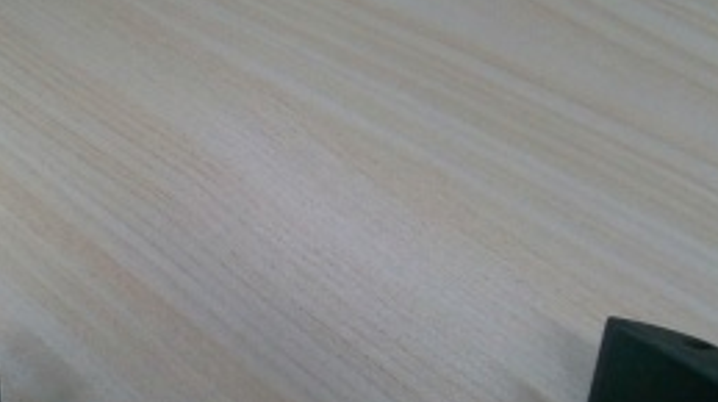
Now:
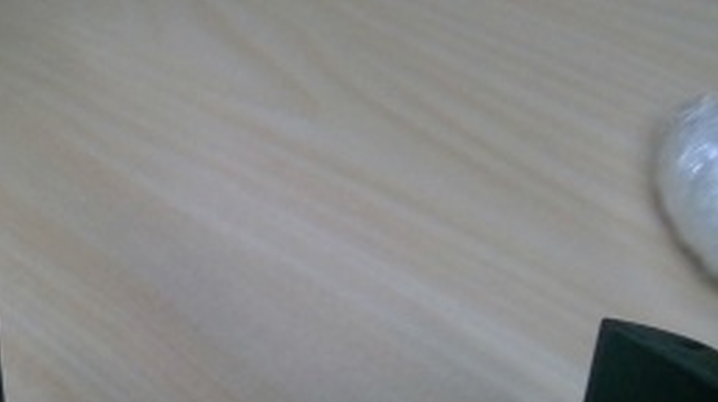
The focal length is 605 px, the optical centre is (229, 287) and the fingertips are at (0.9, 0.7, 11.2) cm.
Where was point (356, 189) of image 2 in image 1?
[465, 62]
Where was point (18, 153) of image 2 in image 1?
[64, 11]
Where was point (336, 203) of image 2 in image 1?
[442, 76]
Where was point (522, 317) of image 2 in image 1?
[674, 208]
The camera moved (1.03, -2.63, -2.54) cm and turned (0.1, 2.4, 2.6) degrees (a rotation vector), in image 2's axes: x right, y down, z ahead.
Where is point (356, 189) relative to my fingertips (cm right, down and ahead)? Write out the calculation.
Same point in image 1: (465, 62)
Lens distortion: small
Without the rotation = (465, 62) rotated by (-0.1, -2.4, -2.6) degrees = (426, 57)
Shift in y = 57 - 189 = -132 px
Pixels from centre = 57 - 287 = -230 px
Depth = (focal length * move down - pixels from centre * move ahead) / shift = (605 * (-2.63) - (-230) * (-2.54)) / (-132) = (-1591.15 - 584.2) / (-132) = -2175.35 / (-132) = 16.5 cm
Right of the camera = (x - centre x) * depth / focal length = (356 - 229) * 16.5 / 605 = 3.5 cm
Down from the camera = (y - centre y) * depth / focal length = (189 - 287) * 16.5 / 605 = -2.7 cm
From the fingertips = (right, down, depth) - fingertips = (3.5, -2.7, 16.5) - (0.9, 0.7, 11.2) = (2.6, -3.4, 5.3) cm
Between the fingers? no
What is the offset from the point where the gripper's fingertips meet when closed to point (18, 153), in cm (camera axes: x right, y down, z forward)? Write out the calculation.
Same point in image 1: (64, 11)
Lens distortion: small
Without the rotation = (64, 11) rotated by (-0.1, -2.4, -2.6) degrees = (24, 17)
Shift in y = 17 - 153 = -136 px
Pixels from centre = 17 - 287 = -270 px
Depth = (focal length * move down - pixels from centre * move ahead) / shift = (605 * (-2.63) - (-270) * (-2.54)) / (-136) = (-1591.15 - 685.8) / (-136) = -2276.95 / (-136) = 16.7 cm
Right of the camera = (x - centre x) * depth / focal length = (18 - 229) * 16.7 / 605 = -5.8 cm
Down from the camera = (y - centre y) * depth / focal length = (153 - 287) * 16.7 / 605 = -3.7 cm
From the fingertips = (right, down, depth) - fingertips = (-5.8, -3.7, 16.7) - (0.9, 0.7, 11.2) = (-6.7, -4.4, 5.5) cm
Between the fingers? no
